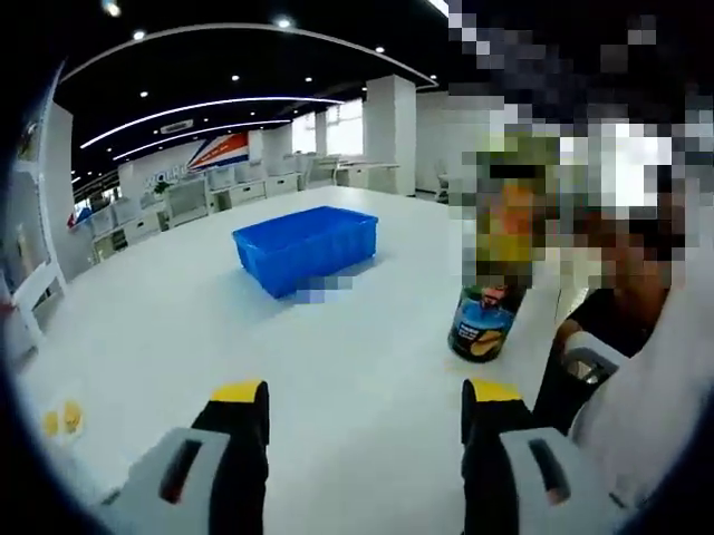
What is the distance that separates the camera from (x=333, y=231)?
1.150 ft

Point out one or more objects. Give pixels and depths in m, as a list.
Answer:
- blue box [304,242]: 0.319 m
- chip container [483,321]: 0.196 m

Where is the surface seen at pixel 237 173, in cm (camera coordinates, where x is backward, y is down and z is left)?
(-200.4, -100.7, 130.7)

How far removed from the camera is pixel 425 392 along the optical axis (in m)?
0.19

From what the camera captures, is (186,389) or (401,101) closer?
(186,389)

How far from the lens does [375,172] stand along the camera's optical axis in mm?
3725

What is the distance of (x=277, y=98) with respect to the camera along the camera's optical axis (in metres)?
4.02

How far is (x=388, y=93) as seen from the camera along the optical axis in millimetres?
3446

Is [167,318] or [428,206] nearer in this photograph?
[167,318]

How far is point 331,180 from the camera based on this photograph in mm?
2815

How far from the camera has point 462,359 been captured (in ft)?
0.74

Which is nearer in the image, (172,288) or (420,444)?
(420,444)

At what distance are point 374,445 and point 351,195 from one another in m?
0.99

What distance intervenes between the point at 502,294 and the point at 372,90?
4997 millimetres

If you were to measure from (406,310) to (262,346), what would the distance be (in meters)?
0.19

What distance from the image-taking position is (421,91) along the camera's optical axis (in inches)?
155.14

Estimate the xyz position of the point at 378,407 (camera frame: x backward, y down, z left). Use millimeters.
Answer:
(-183, 120, -13)

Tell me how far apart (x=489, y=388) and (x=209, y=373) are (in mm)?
261
